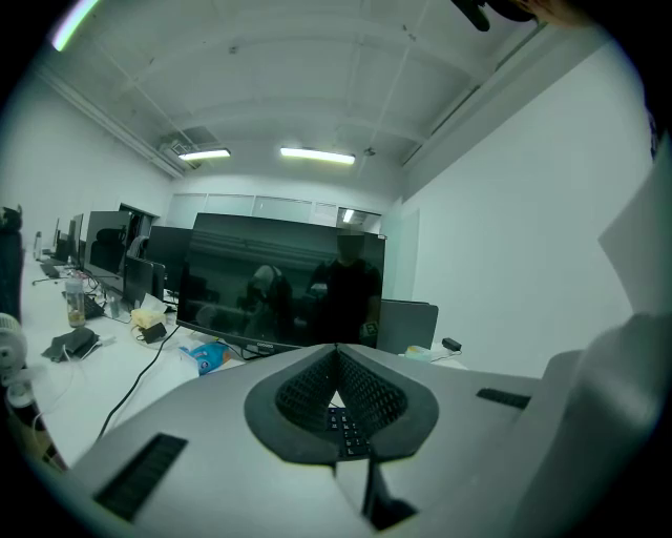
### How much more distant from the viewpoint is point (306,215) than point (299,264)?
~2.89 m

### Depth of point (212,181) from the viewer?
~3.17 m

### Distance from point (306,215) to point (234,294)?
~3.19 m

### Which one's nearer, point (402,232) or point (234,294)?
point (234,294)

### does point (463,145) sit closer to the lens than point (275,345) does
no

